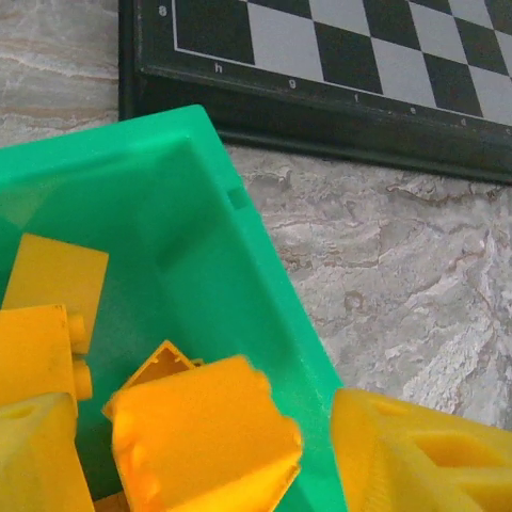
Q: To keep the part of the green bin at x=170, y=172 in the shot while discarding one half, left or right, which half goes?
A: right
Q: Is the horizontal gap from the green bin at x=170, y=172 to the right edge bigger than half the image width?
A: yes
